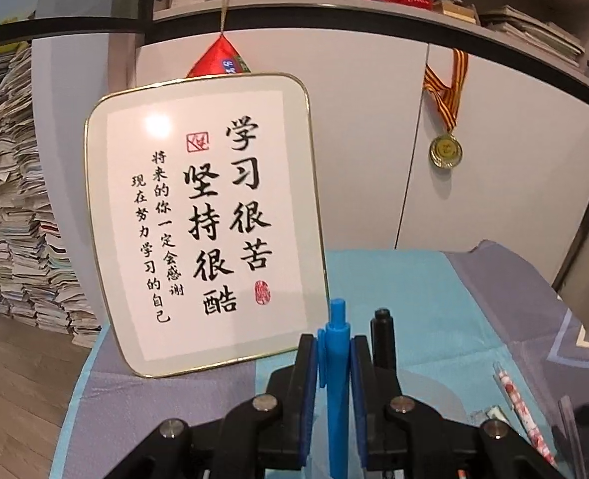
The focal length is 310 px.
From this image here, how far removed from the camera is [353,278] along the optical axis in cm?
35.3

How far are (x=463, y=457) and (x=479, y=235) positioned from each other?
2.163 ft

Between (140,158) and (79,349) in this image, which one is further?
(79,349)

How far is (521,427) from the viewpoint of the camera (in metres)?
0.166

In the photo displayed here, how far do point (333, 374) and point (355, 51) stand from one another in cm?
49.4

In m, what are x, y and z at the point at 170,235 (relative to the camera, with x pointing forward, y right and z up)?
(0.226, -0.098, 0.005)

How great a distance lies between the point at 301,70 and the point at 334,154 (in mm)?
163

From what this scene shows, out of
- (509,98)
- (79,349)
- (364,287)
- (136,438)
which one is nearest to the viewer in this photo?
(136,438)

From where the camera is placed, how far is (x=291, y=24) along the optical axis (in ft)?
1.397

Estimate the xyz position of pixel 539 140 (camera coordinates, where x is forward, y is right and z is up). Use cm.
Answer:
(46.5, 50.2, 22.8)

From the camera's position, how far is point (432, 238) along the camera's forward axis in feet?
1.983

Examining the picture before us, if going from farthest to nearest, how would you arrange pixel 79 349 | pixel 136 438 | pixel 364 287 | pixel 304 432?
pixel 79 349
pixel 364 287
pixel 136 438
pixel 304 432

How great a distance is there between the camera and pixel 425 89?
453 mm

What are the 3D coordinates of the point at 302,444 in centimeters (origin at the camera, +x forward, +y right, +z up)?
(6.3, 0.0, -5.0)

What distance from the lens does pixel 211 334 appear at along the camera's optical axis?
0.240 meters

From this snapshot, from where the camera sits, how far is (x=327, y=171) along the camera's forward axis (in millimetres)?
545

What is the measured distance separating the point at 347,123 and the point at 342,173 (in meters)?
0.094

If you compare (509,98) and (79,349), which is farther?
(79,349)

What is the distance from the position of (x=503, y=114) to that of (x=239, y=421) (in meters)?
0.636

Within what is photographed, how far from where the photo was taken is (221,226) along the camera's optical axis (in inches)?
9.31

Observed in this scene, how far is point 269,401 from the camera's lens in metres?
0.077
